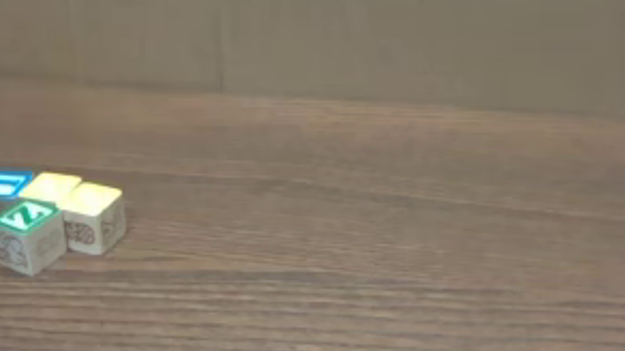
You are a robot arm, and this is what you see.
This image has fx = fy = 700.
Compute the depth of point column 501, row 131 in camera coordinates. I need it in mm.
577 millimetres.
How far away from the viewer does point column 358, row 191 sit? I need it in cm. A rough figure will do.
50 centimetres.
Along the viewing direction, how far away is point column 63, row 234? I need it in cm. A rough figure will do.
42 centimetres.
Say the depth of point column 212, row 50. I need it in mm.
625 millimetres.
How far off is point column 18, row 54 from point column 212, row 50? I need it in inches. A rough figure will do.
8 inches.
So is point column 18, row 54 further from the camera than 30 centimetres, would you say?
Yes.
